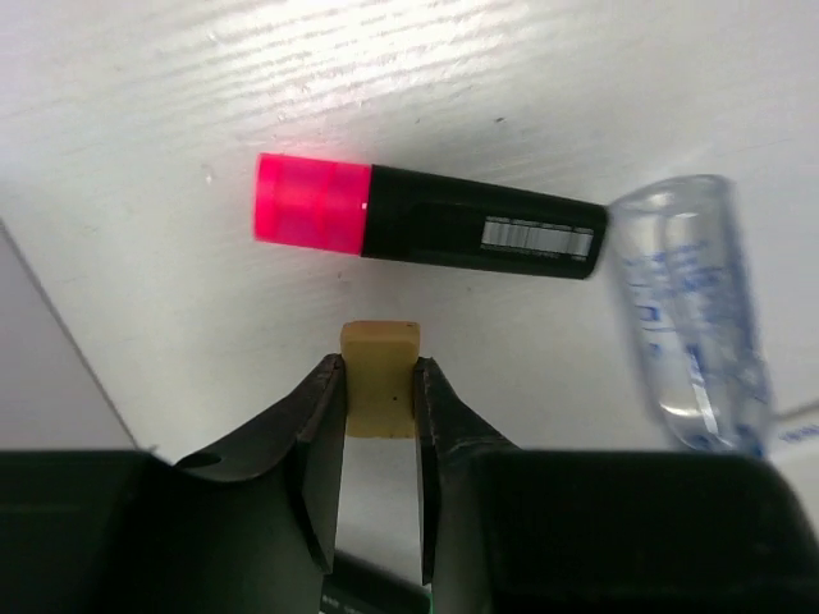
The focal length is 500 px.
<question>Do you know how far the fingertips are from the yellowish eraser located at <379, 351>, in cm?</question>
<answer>Around 1.2 centimeters to the yellowish eraser located at <379, 351>.</answer>
